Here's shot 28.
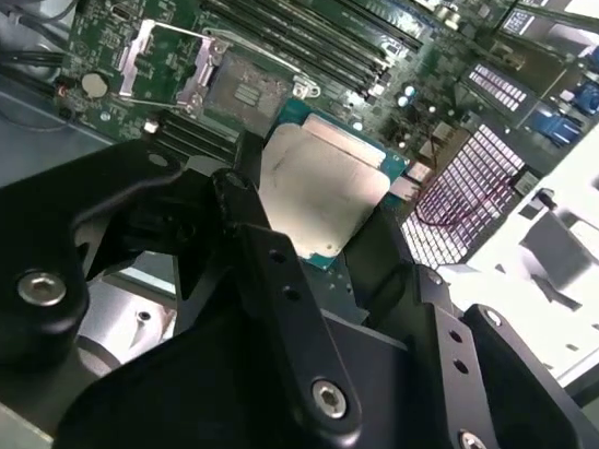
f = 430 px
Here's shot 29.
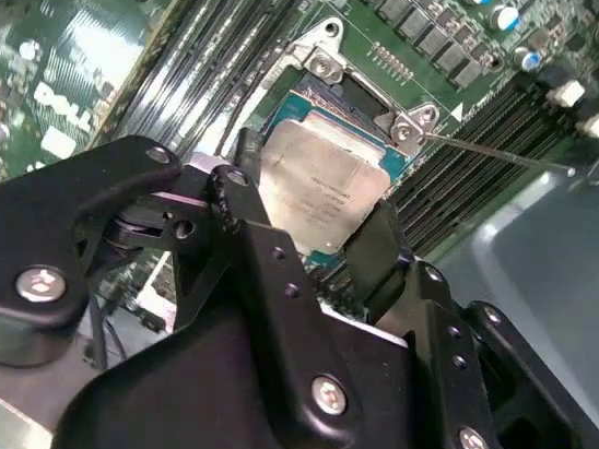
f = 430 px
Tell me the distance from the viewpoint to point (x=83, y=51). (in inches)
6.8 inches.
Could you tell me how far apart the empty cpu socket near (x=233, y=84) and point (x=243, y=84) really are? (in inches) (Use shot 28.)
0.3 inches.
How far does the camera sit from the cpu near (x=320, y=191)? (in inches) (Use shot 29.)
5.8 inches.
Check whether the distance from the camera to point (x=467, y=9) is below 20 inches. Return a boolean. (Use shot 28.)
True
